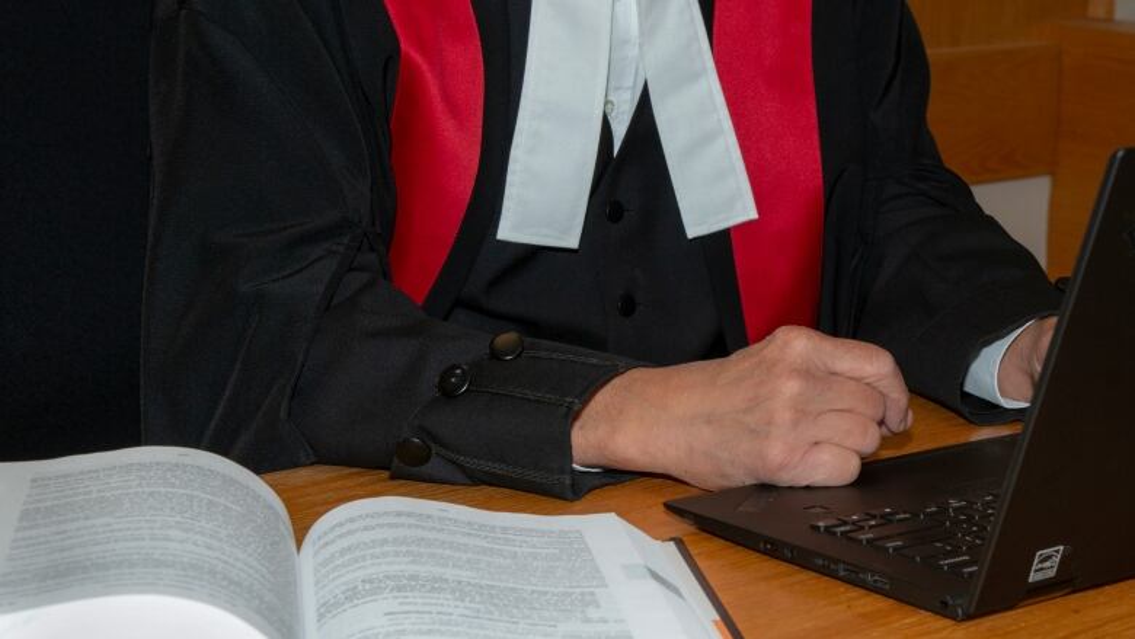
In terms of distance to the camera, between pixel x=907, y=147 and the white shirt cuff at x=988, y=371 the larger belongs to pixel x=907, y=147.
In terms of distance to the camera, between pixel x=860, y=267 and the laptop keyboard the larger belongs to pixel x=860, y=267.
Measured from the camera, the sleeve cuff at x=508, y=421 is 1.087 metres away.
Relative to the camera, pixel x=172, y=13 sits at a depth of 1.175 metres.
The distance from the camera to pixel x=316, y=95 is 1.180 metres.
